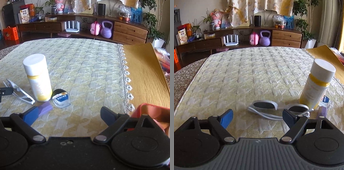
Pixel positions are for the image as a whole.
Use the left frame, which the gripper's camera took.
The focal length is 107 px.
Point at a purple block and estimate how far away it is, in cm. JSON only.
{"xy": [46, 109], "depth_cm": 21.3}
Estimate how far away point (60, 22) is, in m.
1.555
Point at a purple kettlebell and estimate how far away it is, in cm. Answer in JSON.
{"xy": [106, 29], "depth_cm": 133.6}
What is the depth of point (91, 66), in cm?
34.4
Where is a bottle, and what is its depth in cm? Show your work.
Position in the image: (38, 78)
Edge pixels: (28, 80), (49, 75)
Size in pixels = √((49 − 28)² + (80 − 75)²) = 22 px
Real size ≈ 4.2 cm
Depth = focal length × real size / size in pixels = 107 × 4.2 / 22 = 20.4 cm
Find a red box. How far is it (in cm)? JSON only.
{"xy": [158, 114], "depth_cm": 15.6}
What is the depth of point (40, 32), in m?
2.024
